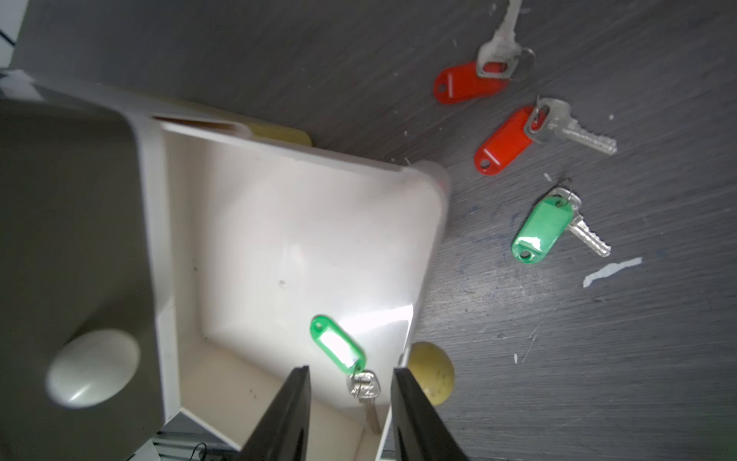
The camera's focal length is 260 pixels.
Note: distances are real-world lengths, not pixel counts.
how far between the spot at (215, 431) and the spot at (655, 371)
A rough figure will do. It's about 307 millimetres.
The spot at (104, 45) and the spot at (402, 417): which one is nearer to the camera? the spot at (402, 417)
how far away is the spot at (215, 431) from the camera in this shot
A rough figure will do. Approximately 186 millimetres.
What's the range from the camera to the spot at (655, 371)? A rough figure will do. It's roughly 174 millimetres from the lens.
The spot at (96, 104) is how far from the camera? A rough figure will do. Around 111 millimetres.
